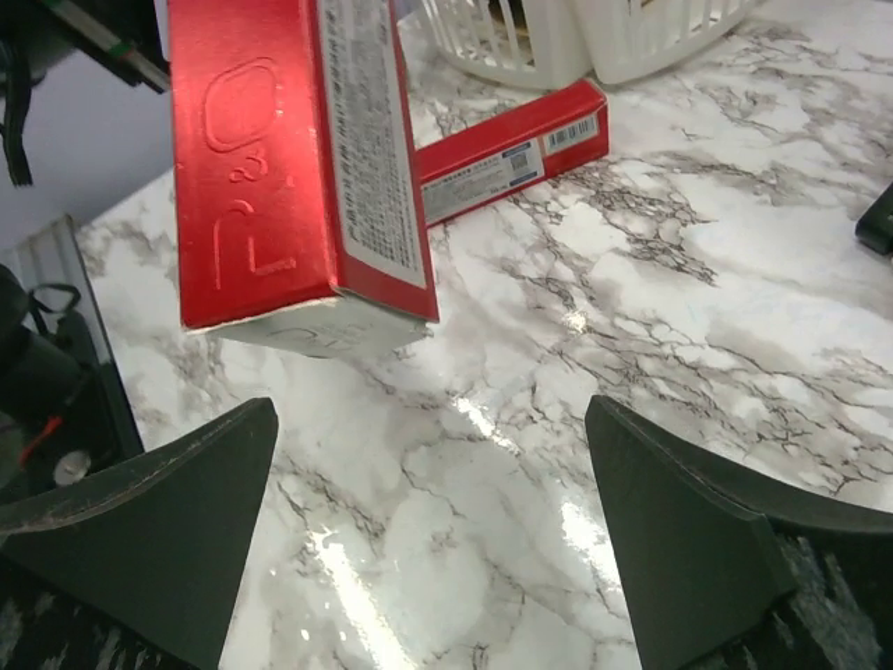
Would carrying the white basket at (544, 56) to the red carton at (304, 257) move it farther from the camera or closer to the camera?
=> Closer
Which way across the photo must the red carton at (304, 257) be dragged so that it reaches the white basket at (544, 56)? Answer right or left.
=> Right
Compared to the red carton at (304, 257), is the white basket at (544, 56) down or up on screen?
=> Up
